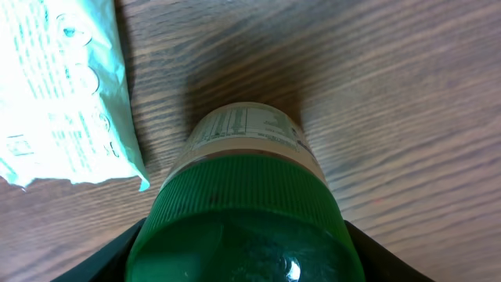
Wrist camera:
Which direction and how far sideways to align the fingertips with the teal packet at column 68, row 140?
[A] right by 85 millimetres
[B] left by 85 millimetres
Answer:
[B]
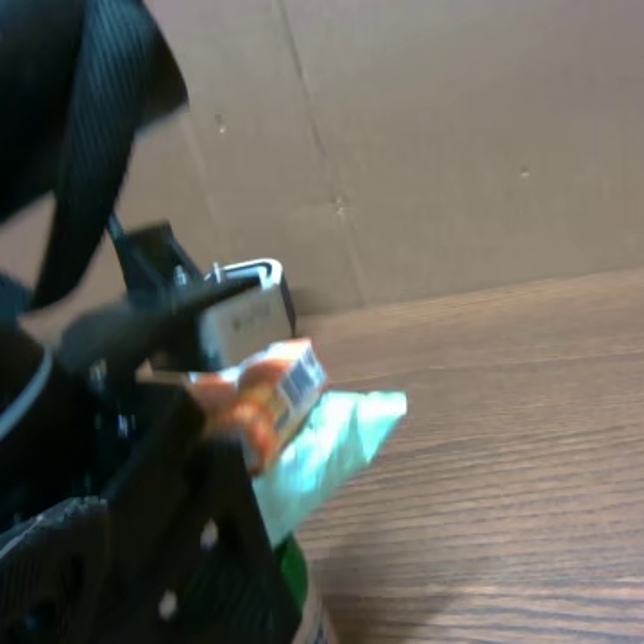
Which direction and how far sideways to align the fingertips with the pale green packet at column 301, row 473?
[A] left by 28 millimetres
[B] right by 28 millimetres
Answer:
[A]
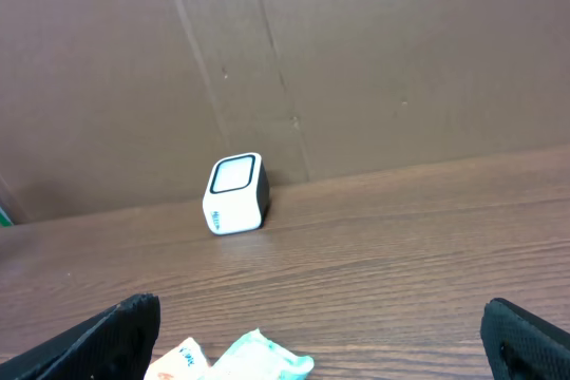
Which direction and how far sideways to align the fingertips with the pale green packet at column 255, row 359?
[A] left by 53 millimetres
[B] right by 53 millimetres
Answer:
[A]
